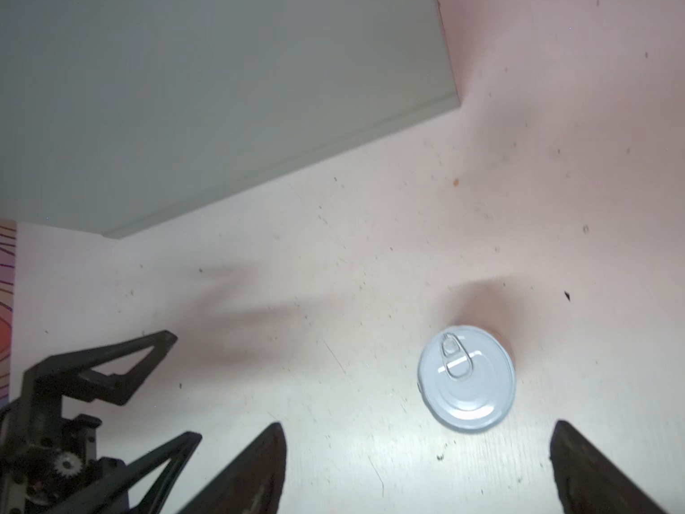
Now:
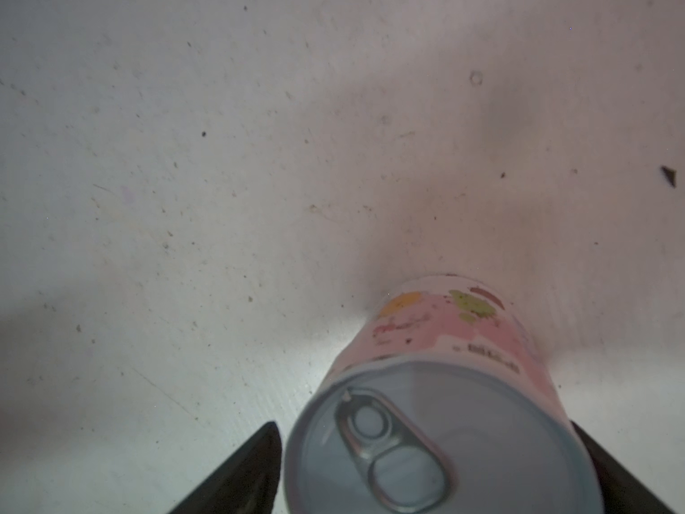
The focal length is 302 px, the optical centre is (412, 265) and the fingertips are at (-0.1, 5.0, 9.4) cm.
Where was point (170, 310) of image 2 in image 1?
[352, 315]
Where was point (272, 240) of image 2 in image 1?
[407, 293]
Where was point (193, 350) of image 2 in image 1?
[355, 336]
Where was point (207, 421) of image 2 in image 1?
[349, 374]
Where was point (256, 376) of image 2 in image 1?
[381, 354]
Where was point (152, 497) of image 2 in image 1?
[303, 416]
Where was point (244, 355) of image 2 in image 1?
[379, 343]
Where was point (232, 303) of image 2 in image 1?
[381, 317]
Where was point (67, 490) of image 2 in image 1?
[257, 404]
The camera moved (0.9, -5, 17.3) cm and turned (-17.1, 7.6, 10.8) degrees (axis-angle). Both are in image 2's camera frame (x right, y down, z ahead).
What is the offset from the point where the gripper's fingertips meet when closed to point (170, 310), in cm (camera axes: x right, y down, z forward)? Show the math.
In image 1: (352, 315)
Lens distortion: small
Corrected for the turn = (352, 315) rotated by (17.1, -7.6, -10.8) degrees = (312, 239)
Shift in x = 312 - 170 = 142 px
Pixels from centre = 312 - 412 = -100 px
Depth = (focal length × move right - pixels from centre × move ahead) / shift = (302 × 0.9 - (-100) × 17.3) / 142 = (271.8 - (-1730)) / 142 = 2001.8 / 142 = 14.1 cm
Right of the camera ≈ -11.3 cm
Down from the camera ≈ 1.9 cm
From the fingertips = (right, down, depth) - fingertips = (-11.3, 1.9, 14.1) - (-0.1, 5.0, 9.4) = (-11.2, -3.1, 4.7) cm
Would the fingertips close on that exact spot? no
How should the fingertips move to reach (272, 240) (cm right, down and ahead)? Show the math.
In image 1: (407, 293)
Lens distortion: small
Corrected for the turn = (407, 293) rotated by (17.1, -7.6, -10.8) degrees = (363, 206)
Shift in x = 363 - 272 = 91 px
Pixels from centre = 363 - 412 = -49 px
Depth = (focal length × move right - pixels from centre × move ahead) / shift = (302 × 0.9 - (-49) × 17.3) / 91 = (271.8 - (-847.7)) / 91 = 1119.5 / 91 = 12.3 cm
Right of the camera = (x - centre x) × depth / focal length = (272 - 412) × 12.3 / 302 = -5.7 cm
Down from the camera = (y - centre y) × depth / focal length = (240 - 265) × 12.3 / 302 = -1.0 cm
From the fingertips = (right, down, depth) - fingertips = (-5.7, -1.0, 12.3) - (-0.1, 5.0, 9.4) = (-5.6, -6.0, 2.9) cm
Would the fingertips close on that exact spot? no
